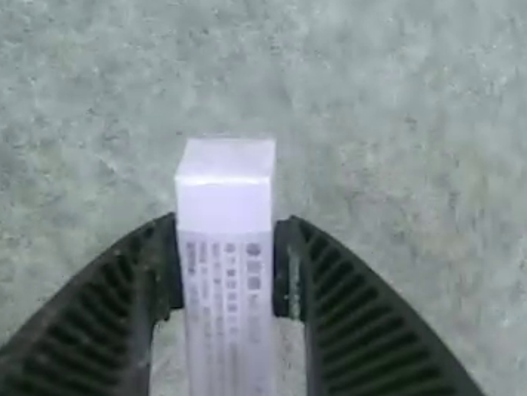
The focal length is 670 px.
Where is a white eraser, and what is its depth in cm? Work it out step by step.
Position in the image: (228, 309)
Edge pixels: (183, 297), (271, 297)
Size in the image = 271 - 183 = 88 px
Physical size: about 1.7 cm
Depth = focal length * physical size / size in the image = 670 * 1.7 / 88 = 12.9 cm
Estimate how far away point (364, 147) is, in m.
0.198
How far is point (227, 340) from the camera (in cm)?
13.9
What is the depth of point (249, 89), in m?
0.183
